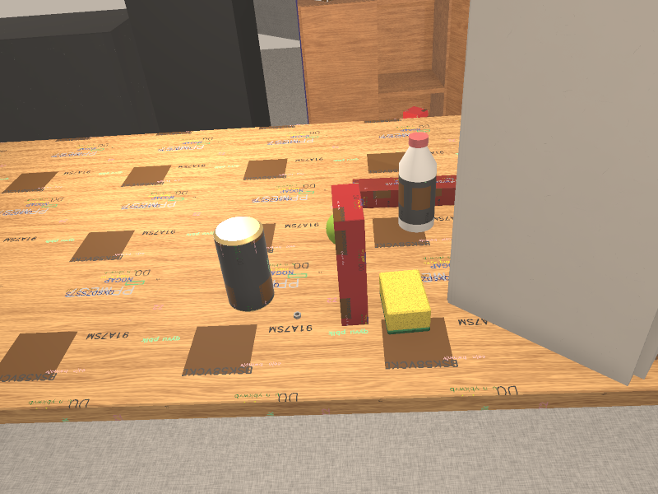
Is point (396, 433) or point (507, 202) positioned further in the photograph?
point (396, 433)

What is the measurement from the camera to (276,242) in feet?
2.901

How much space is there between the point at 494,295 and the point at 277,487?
101.5 cm

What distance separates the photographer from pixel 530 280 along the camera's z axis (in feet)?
2.043

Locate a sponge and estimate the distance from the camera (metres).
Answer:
[404, 302], 0.686 metres

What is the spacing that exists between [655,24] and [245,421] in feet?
4.813

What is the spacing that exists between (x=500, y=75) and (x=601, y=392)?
1.206 ft

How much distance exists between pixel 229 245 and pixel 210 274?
0.163 m

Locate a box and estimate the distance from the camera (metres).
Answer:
(350,253), 0.642 metres

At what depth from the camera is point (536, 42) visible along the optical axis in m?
0.490

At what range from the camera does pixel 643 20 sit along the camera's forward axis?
1.397 ft

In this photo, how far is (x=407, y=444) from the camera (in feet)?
4.936

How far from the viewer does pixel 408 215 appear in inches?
34.07

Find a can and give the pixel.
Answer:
(244,263)

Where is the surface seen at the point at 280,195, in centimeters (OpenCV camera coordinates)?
(-9.3, -9.7, 101.1)

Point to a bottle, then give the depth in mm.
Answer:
(417, 185), 828 mm

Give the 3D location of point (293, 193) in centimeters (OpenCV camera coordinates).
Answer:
(-6.8, -10.1, 101.2)

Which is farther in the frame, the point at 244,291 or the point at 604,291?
the point at 244,291

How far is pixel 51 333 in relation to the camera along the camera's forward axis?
29.25 inches

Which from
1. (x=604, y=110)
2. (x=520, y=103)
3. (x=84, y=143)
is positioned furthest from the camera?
(x=84, y=143)

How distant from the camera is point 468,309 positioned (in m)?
0.715
